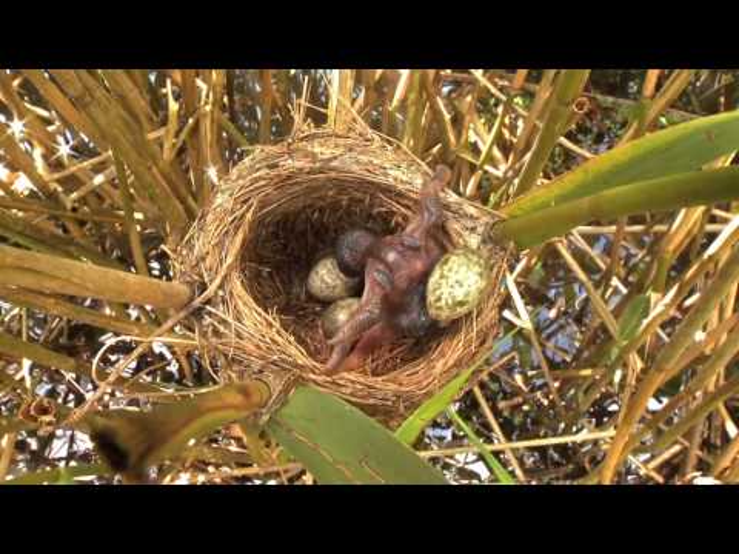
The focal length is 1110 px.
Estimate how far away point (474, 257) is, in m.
0.269
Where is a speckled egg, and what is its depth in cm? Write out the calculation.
Location: (456, 285)
Edge pixels: (434, 319), (478, 253)
Apparent size = sqrt((478 - 434)**2 + (319 - 253)**2) = 79 px
True size ~ 1.9 cm
Depth = focal length * true size / apparent size = 1110 * 1.9 / 79 = 26.7 cm
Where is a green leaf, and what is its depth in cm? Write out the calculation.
Location: (345, 443)
Edge pixels: (276, 413), (445, 483)
Apparent size = sqrt((445 - 276)**2 + (483 - 413)**2) = 183 px
True size ~ 3.5 cm
Depth = focal length * true size / apparent size = 1110 * 3.5 / 183 = 21.2 cm
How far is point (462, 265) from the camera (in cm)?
27.0
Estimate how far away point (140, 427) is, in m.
0.171
